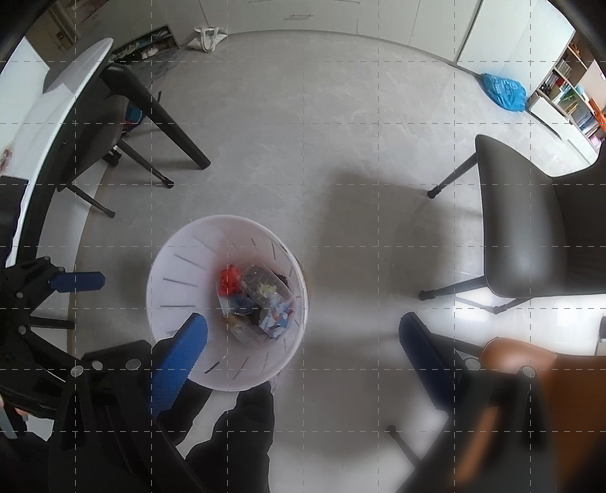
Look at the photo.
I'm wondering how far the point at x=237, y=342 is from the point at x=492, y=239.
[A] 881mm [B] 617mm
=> [B] 617mm
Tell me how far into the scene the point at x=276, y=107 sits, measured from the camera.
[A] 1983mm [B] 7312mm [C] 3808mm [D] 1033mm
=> [D] 1033mm
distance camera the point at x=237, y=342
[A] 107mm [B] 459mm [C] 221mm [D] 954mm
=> [B] 459mm
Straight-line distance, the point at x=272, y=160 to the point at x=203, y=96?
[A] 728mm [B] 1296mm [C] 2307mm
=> [A] 728mm
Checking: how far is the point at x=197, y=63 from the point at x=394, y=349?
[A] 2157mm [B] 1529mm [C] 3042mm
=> [A] 2157mm
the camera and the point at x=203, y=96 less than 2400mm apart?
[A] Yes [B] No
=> [A] Yes
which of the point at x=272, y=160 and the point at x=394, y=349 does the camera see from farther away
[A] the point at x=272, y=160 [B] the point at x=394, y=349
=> [A] the point at x=272, y=160
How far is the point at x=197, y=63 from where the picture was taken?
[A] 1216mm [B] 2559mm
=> [A] 1216mm
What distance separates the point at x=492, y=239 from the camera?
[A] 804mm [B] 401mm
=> [B] 401mm
